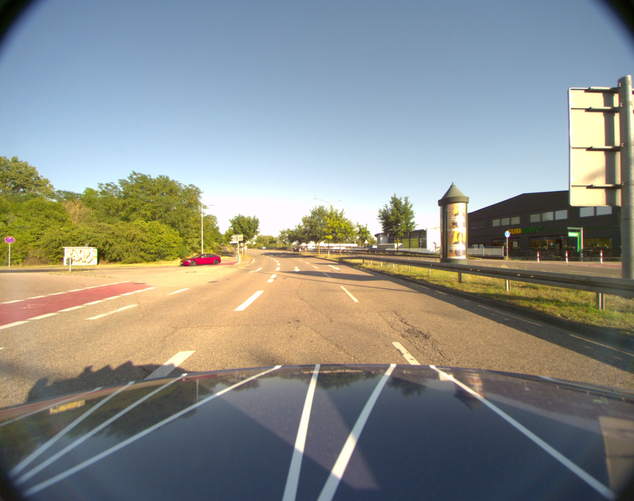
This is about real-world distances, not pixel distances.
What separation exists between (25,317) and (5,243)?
32847 mm

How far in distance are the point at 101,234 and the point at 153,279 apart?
19.3 m

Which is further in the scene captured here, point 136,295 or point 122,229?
point 122,229

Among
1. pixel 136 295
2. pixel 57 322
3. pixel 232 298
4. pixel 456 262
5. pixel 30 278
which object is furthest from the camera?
pixel 30 278

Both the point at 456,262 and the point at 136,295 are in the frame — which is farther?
the point at 456,262

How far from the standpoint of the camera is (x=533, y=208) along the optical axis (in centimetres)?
2818

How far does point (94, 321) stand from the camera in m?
5.72

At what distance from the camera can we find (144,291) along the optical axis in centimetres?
983

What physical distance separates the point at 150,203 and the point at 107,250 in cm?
1315

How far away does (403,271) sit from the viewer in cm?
1303

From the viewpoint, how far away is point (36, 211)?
28.4 m

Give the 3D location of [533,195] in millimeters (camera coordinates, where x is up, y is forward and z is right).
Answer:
(7304, 28233, 27283)

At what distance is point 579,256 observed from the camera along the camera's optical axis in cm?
2184

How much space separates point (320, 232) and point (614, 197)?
121 feet

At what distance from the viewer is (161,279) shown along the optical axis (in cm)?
1386

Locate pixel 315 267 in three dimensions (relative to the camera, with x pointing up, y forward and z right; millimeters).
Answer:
(-1330, 19781, -242)

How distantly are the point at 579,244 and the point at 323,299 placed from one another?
2931cm

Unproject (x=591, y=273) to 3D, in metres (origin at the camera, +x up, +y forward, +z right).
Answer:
(-1.07, 11.70, 14.33)

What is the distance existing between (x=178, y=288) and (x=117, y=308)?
11.7 ft

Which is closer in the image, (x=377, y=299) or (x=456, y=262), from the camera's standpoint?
(x=377, y=299)

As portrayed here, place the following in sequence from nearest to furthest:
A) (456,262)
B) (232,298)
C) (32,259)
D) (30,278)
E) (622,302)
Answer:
(622,302)
(232,298)
(456,262)
(30,278)
(32,259)

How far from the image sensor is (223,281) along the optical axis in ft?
41.9

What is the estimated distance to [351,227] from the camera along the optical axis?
106ft
